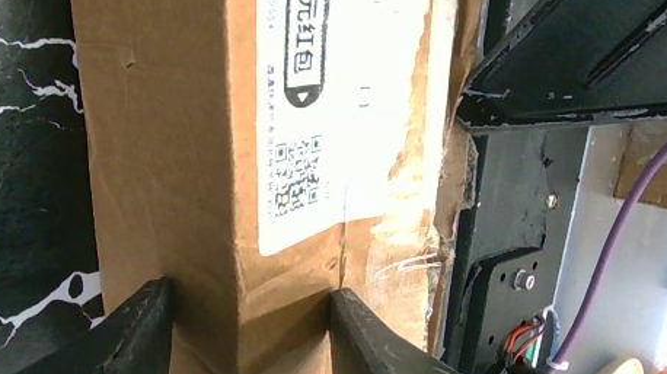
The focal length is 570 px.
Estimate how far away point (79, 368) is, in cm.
8.9
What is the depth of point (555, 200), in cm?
36.5
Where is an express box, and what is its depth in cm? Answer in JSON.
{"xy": [187, 122], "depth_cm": 11.4}
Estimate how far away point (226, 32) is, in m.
0.100
